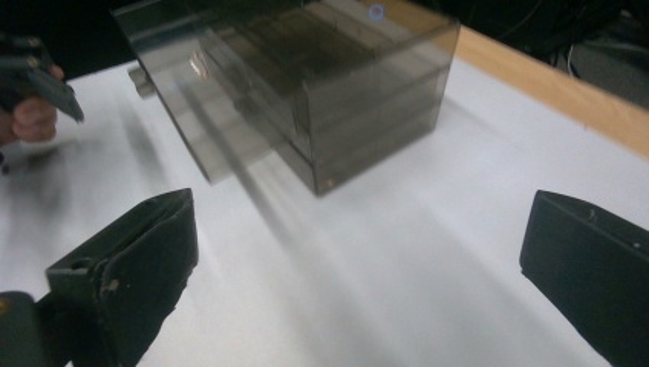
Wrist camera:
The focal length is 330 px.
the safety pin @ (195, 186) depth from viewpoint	No safety pin in view
